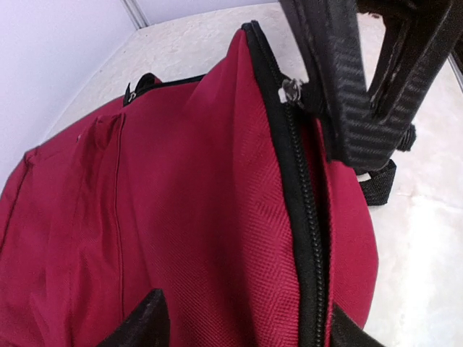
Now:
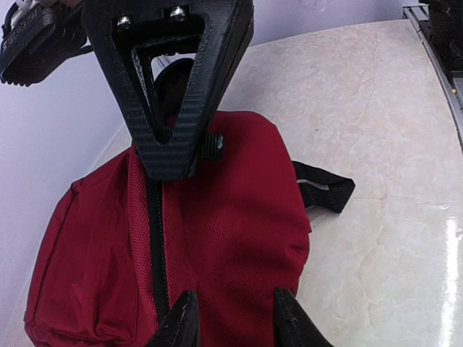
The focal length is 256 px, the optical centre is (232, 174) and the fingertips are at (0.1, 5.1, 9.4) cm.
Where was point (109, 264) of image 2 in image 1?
[79, 275]
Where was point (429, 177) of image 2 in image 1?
[454, 178]
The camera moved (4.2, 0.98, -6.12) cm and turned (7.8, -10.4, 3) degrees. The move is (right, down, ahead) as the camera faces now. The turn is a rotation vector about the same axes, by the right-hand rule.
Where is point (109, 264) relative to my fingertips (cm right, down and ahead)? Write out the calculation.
Match in image 1: (79, 275)
Lens distortion: large, but it has little effect on this depth
Corrected for the turn = (79, 275) rotated by (-7.8, 10.4, -3) degrees = (135, 314)
Shift in y = 314 - 264 = 50 px
Pixels from centre = 314 - 174 = 140 px
Depth = (focal length * move down - pixels from centre * move ahead) / shift = (256 * 0.98 - 140 * (-6.12)) / 50 = (250.88 - (-856.8)) / 50 = 1107.68 / 50 = 22.2 cm
Right of the camera: about -12.1 cm
Down from the camera: about 8.9 cm
Offset = (right, down, depth) - fingertips = (-12.1, 8.9, 22.2) - (0.1, 5.1, 9.4) = (-12.2, 3.8, 12.8) cm
Between the fingers? no
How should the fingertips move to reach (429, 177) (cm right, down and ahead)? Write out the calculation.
Match in image 1: (454, 178)
Lens distortion: too large to triangulate
Depth: about 18.9 cm
Right of the camera: about 18.4 cm
Down from the camera: about 0.3 cm
Offset = (right, down, depth) - fingertips = (18.4, 0.3, 18.9) - (0.1, 5.1, 9.4) = (18.3, -4.8, 9.5) cm
Between the fingers? no
